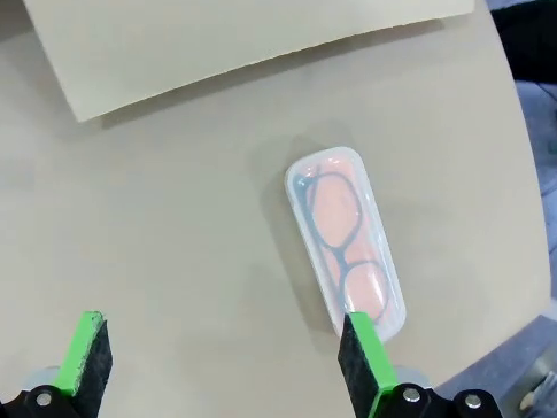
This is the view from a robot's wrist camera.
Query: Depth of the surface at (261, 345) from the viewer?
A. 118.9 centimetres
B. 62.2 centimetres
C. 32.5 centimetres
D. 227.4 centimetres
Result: C. 32.5 centimetres
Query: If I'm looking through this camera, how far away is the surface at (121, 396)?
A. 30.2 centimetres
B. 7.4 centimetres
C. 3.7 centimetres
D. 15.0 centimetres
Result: A. 30.2 centimetres
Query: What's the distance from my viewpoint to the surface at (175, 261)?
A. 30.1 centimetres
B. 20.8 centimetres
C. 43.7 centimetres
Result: A. 30.1 centimetres
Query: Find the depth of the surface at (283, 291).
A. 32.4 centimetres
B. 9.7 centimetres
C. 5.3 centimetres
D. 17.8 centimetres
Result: A. 32.4 centimetres
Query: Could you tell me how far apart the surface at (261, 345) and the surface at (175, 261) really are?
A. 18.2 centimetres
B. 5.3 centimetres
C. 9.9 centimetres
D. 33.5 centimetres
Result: C. 9.9 centimetres
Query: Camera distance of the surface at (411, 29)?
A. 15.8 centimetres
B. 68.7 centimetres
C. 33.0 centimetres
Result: C. 33.0 centimetres
